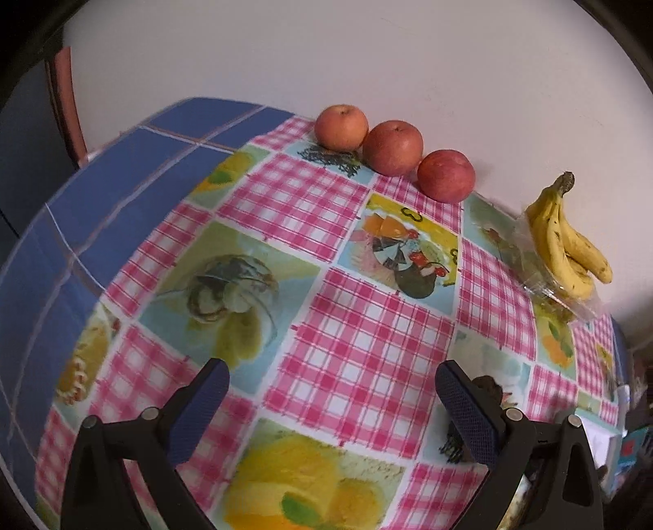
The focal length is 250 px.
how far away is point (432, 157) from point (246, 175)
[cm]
Approx. 22.1 cm.

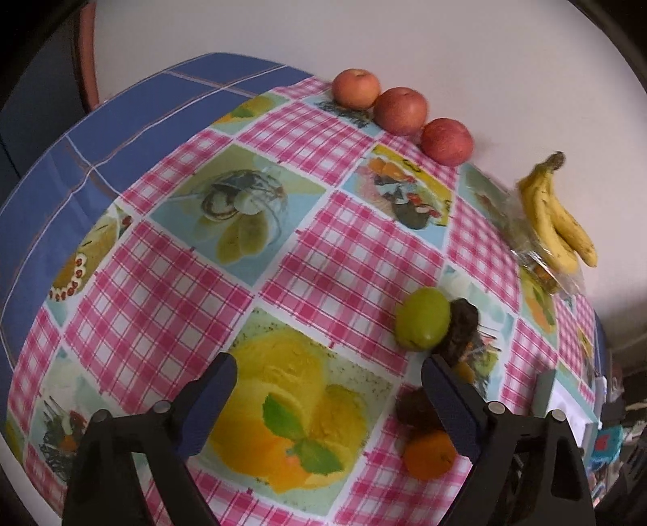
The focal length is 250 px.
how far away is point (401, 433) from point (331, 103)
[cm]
Approx. 39.7 cm.

